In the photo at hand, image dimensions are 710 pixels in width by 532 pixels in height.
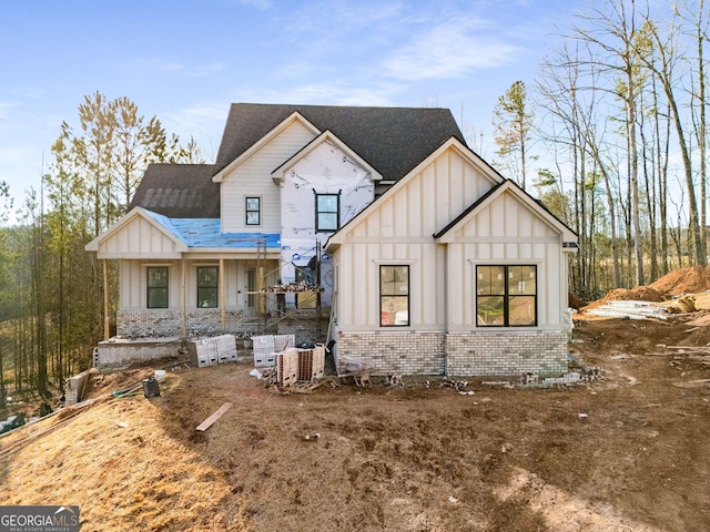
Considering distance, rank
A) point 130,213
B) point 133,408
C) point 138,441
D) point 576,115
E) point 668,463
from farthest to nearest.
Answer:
point 576,115
point 130,213
point 133,408
point 138,441
point 668,463

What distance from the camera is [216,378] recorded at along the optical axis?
34.6 feet

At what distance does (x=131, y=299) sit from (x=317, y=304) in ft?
23.8

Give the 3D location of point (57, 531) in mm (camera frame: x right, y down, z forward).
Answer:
(-4446, 3966, 5988)

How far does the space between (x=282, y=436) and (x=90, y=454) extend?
3677 millimetres

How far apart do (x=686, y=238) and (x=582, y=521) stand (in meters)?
34.1

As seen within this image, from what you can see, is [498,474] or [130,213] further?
[130,213]

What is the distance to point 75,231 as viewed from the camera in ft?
69.8

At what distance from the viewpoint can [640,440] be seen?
6871mm

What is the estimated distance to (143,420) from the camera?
8312mm

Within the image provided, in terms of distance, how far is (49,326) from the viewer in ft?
68.0

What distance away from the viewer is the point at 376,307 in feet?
33.7

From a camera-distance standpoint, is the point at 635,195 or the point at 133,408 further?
the point at 635,195

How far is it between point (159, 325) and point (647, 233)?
37.5 m

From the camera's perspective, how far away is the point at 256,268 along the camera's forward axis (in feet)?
51.9

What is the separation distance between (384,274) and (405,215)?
5.24 feet

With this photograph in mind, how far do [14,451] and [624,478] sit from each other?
38.4ft

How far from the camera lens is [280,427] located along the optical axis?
24.4ft

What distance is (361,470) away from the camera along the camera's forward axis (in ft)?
20.7

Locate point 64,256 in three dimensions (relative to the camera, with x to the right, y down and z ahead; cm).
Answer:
(-1478, -48, 2044)

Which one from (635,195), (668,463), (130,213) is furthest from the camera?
(635,195)

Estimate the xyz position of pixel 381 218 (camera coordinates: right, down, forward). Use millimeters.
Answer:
(664, -1200, 10211)

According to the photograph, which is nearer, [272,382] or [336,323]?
[272,382]
